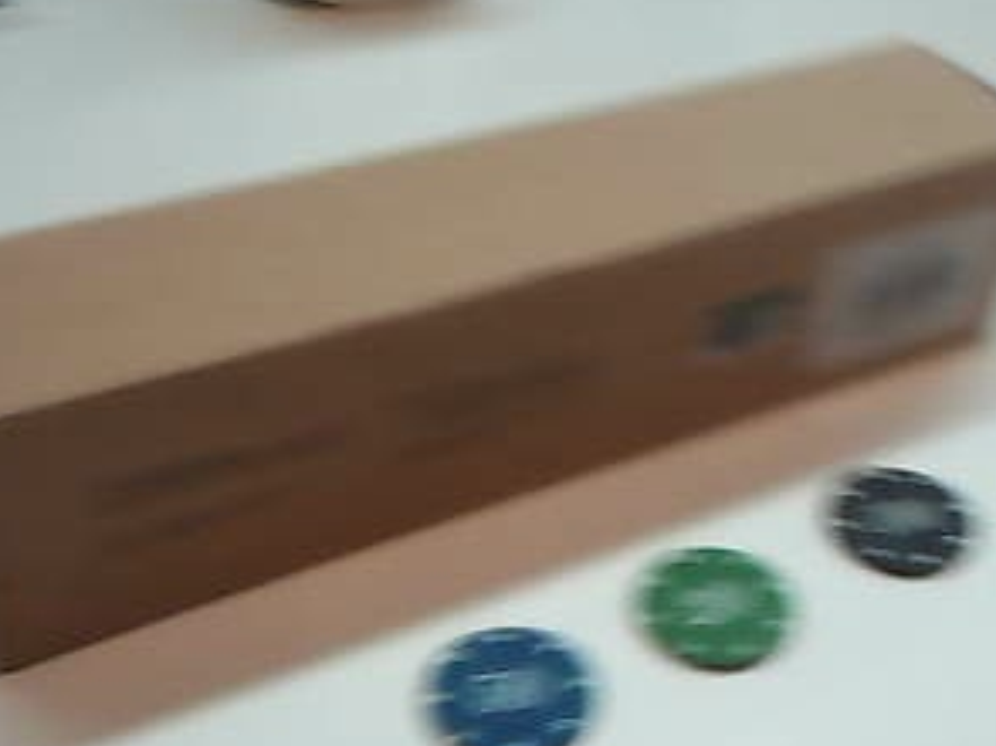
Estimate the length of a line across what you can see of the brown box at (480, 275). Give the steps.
Actual size ≈ 8.7 cm
Edge pixels: (446, 143), (535, 485)
Apparent size = √((535 − 446)² + (485 − 143)²) = 353 px
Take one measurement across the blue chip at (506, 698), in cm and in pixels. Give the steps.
Actual size ≈ 3.8 cm
Edge pixels: (425, 698), (594, 698)
Apparent size = 594 − 425 = 169 px
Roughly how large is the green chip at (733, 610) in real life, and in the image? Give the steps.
Actual size ≈ 3.8 cm
Edge pixels: (635, 610), (794, 610)
Apparent size = 794 − 635 = 159 px
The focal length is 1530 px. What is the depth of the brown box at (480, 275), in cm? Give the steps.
Distance = focal length × actual size / apparent size = 1530 × 8.7 / 353 = 37.7 cm
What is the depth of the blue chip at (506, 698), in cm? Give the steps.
Distance = focal length × actual size / apparent size = 1530 × 3.8 / 169 = 34.4 cm
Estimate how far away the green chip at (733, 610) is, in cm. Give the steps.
Distance = focal length × actual size / apparent size = 1530 × 3.8 / 159 = 36.6 cm
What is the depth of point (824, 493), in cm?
40.0
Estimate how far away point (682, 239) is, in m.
0.364
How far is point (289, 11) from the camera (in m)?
0.568
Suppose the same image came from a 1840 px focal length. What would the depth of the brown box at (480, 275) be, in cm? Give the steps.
Distance = focal length × actual size / apparent size = 1840 × 8.7 / 353 = 45.3 cm
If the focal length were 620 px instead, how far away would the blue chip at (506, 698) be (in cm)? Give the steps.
Distance = focal length × actual size / apparent size = 620 × 3.8 / 169 = 13.9 cm
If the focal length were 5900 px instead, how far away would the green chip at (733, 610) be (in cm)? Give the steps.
Distance = focal length × actual size / apparent size = 5900 × 3.8 / 159 = 141.0 cm
